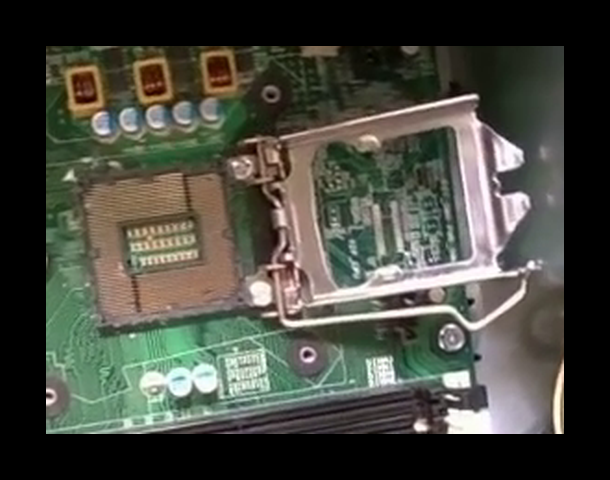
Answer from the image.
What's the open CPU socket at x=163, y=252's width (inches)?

1.5

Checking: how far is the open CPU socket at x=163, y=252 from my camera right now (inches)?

8.1

